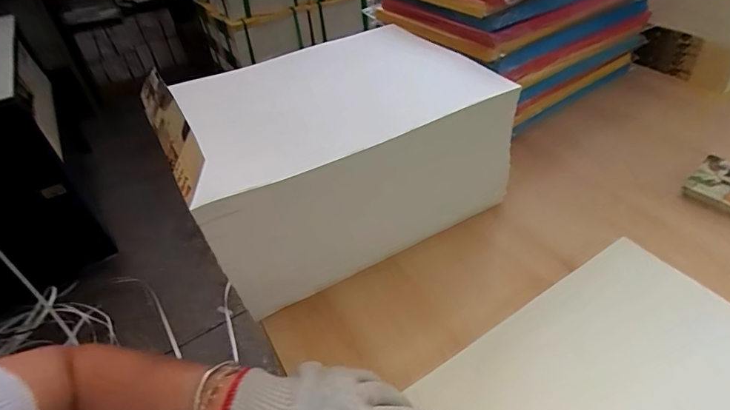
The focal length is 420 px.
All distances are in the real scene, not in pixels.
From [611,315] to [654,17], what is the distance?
618 millimetres

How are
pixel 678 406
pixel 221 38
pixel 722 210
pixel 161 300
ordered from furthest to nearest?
pixel 221 38 → pixel 161 300 → pixel 722 210 → pixel 678 406

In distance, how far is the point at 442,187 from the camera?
50.4 cm

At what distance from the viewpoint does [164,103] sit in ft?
1.454

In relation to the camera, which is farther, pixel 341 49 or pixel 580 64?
pixel 580 64

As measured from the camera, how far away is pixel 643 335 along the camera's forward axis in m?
0.426

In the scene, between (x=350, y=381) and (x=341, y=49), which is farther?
(x=341, y=49)

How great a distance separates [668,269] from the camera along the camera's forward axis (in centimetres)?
46.6

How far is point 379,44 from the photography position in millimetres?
635

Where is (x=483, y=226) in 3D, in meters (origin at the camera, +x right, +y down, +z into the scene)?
(0.159, 0.029, 0.565)

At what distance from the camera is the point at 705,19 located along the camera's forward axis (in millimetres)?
724

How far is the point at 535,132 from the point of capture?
0.684 meters

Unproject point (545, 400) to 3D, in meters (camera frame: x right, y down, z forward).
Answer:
(0.172, 0.187, 0.401)

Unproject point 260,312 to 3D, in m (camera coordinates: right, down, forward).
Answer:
(-0.118, 0.121, 0.471)

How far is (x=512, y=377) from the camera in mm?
412

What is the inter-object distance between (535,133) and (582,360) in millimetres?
381

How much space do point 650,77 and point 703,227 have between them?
0.390 metres

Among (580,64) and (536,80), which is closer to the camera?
(536,80)

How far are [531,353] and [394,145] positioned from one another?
0.251m

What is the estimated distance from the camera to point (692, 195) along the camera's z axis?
56.5 cm

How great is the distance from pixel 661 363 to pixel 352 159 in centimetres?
36.1

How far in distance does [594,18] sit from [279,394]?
0.716 m

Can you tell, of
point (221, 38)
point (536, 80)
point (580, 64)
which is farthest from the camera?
point (221, 38)
